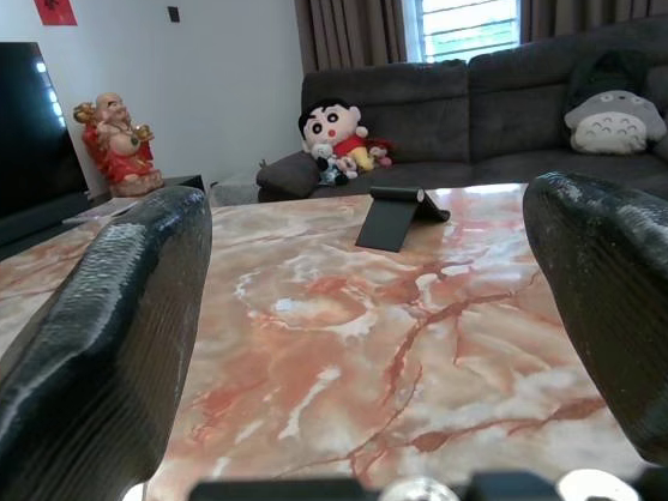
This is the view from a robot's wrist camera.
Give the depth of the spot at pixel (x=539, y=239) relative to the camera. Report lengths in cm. Roughly 9.6 cm
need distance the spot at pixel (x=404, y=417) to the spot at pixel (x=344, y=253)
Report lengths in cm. Roughly 29.7 cm
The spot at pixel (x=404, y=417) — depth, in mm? Roughly 313 mm
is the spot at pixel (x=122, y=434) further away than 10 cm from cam No
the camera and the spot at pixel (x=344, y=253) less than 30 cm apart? No
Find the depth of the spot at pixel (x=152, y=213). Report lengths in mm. Roughly 74 mm
